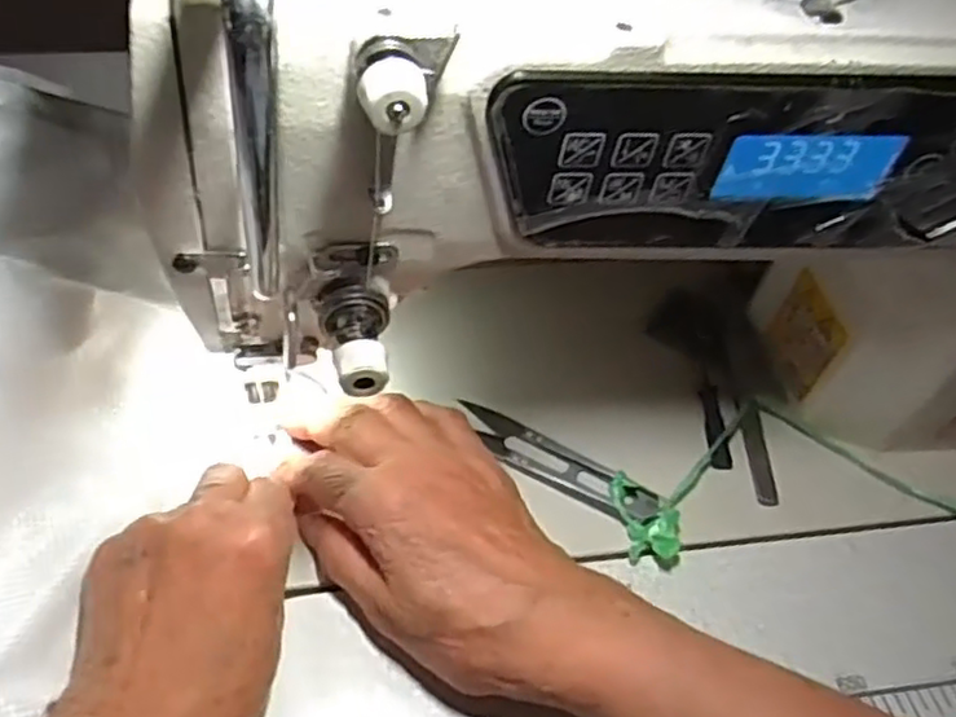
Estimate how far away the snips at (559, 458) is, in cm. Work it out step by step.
Edge pixels: (460, 407), (660, 507)
True size ≈ 10.2 cm
Apparent size = √((660 − 460)² + (507 − 407)²) = 224 px
Focal length ≈ 850 px
Distance from the camera = focal length × true size / apparent size = 850 × 10.2 / 224 = 38.7 cm
